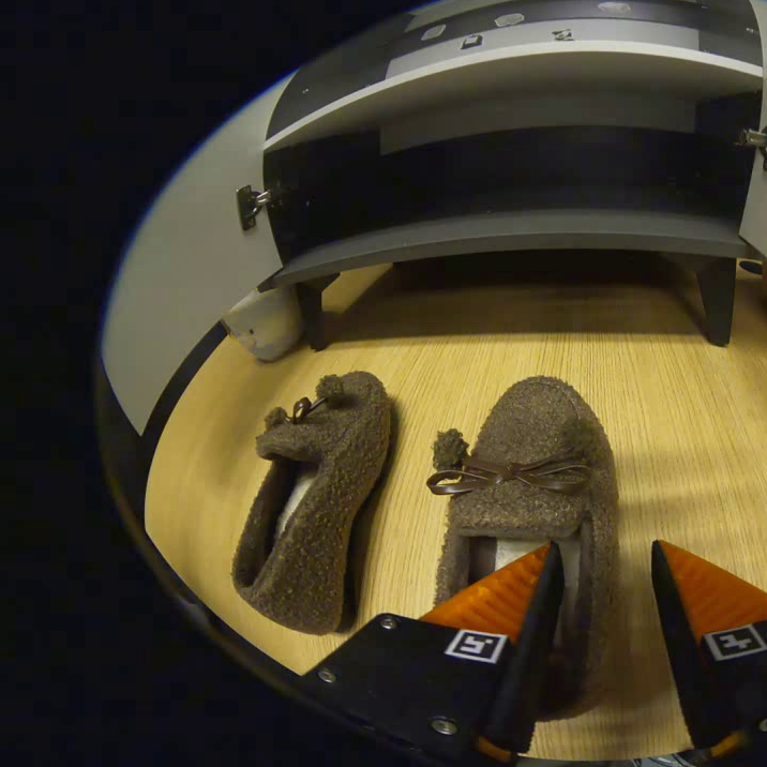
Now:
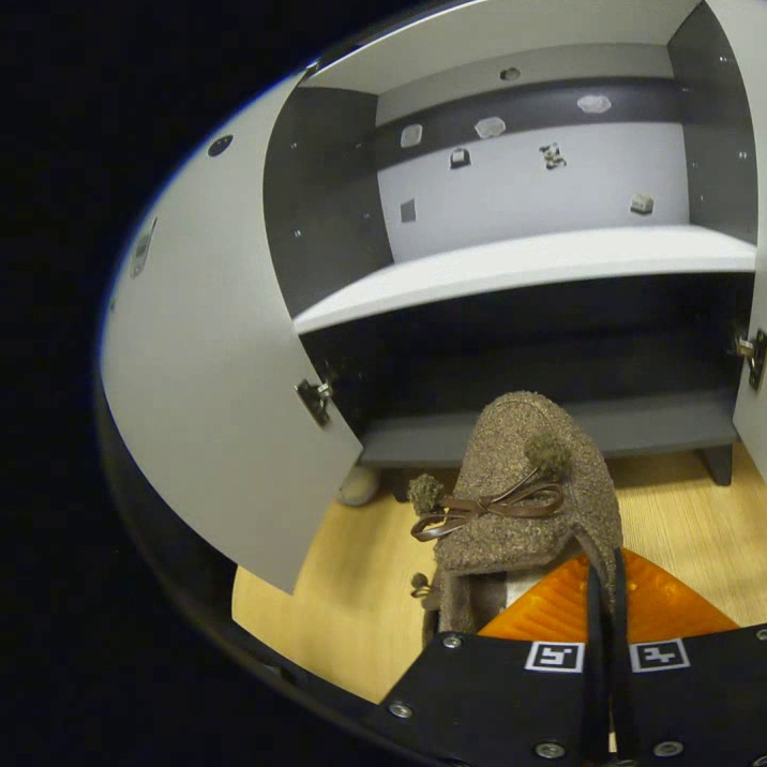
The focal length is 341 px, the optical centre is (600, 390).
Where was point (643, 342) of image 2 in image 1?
[632, 185]
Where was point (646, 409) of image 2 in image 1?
[626, 214]
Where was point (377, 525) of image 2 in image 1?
[282, 379]
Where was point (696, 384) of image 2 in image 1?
[693, 209]
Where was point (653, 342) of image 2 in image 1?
[645, 186]
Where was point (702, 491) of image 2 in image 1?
[691, 348]
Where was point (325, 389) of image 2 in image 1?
[264, 196]
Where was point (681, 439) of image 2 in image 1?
[671, 235]
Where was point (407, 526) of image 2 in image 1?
[311, 373]
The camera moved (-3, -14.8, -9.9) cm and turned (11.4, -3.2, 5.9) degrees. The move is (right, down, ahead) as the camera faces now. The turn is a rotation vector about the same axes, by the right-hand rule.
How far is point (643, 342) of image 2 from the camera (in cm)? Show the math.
In image 1: (632, 185)
Lens distortion: too large to triangulate
Depth ≈ 52.8 cm
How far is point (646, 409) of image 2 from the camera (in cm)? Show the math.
In image 1: (626, 214)
Lens distortion: too large to triangulate
Depth ≈ 39.1 cm
